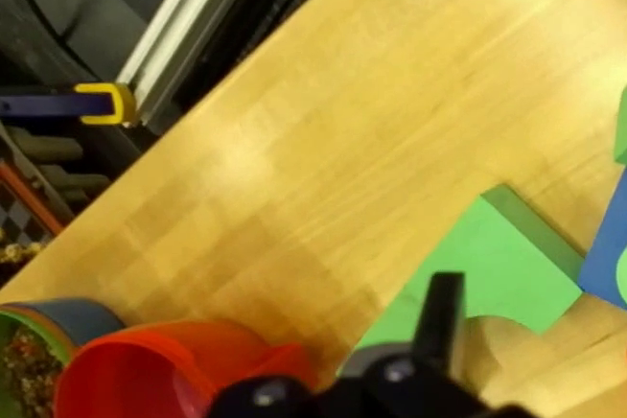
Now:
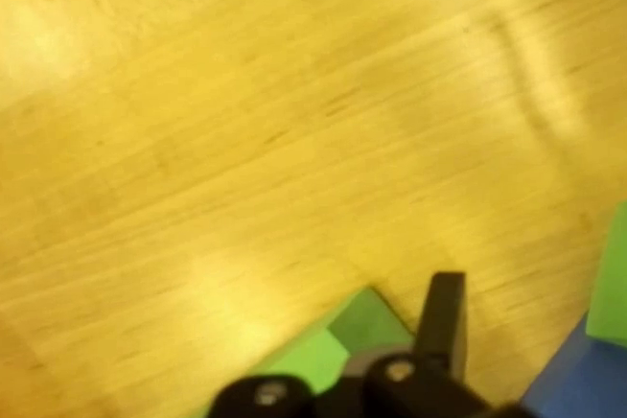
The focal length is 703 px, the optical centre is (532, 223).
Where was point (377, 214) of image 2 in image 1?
[499, 139]
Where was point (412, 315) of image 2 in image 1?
[530, 197]
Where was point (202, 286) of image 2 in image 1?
[410, 204]
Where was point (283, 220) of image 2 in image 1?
[448, 155]
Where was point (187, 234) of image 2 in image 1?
[398, 174]
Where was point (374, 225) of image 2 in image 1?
[499, 146]
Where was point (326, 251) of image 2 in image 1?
[475, 168]
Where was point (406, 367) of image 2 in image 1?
on the gripper
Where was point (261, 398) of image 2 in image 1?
on the gripper
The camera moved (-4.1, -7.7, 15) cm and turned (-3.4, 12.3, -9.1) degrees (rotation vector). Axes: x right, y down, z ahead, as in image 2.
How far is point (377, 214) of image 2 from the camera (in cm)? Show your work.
Match in image 1: (499, 139)
Lens distortion: small
Without the rotation = (499, 139) rotated by (3.4, -12.3, 9.1) degrees = (361, 76)
Parallax in y = 76 - 214 = -138 px
Pixels from centre = 76 - 223 = -147 px
Depth = (focal length * move down - pixels from centre * move ahead) / parallax = (703 * (-7.7) - (-147) * 15) / (-138) = (-5413.1 - (-2205)) / (-138) = -3208.1 / (-138) = 23.2 cm
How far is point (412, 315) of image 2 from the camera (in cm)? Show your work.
Match in image 1: (530, 197)
Lens distortion: small
Without the rotation = (530, 197) rotated by (3.4, -12.3, 9.1) degrees = (385, 142)
Parallax in y = 142 - 315 = -173 px
Pixels from centre = 142 - 223 = -81 px
Depth = (focal length * move down - pixels from centre * move ahead) / parallax = (703 * (-7.7) - (-81) * 15) / (-173) = (-5413.1 - (-1215)) / (-173) = -4198.1 / (-173) = 24.3 cm
